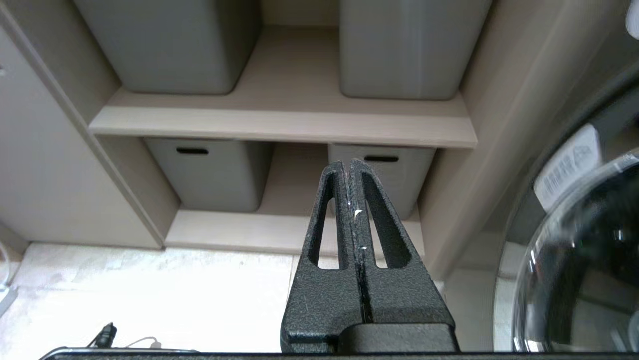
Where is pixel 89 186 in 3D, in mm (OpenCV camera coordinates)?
(-497, 12, 697)

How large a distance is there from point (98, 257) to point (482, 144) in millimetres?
997

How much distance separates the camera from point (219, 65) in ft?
1.967

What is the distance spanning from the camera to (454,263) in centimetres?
78.0

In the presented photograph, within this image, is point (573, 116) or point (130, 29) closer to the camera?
point (573, 116)

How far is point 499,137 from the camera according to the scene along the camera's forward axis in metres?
0.497

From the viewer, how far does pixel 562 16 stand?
0.360 meters

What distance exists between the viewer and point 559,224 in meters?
0.352

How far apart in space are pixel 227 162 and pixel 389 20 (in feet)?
1.570

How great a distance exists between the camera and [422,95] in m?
0.620

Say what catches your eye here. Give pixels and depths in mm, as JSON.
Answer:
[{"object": "washer door", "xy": [579, 260], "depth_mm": 350}]

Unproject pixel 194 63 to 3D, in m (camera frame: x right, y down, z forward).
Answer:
(-0.228, -0.216, 0.592)

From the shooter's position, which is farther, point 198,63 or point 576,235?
point 198,63

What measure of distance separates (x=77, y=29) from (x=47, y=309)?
68.5 centimetres

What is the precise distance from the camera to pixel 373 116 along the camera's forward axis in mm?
609

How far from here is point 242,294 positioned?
83.2 cm

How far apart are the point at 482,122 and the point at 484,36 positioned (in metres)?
0.141

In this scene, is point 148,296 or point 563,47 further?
point 148,296
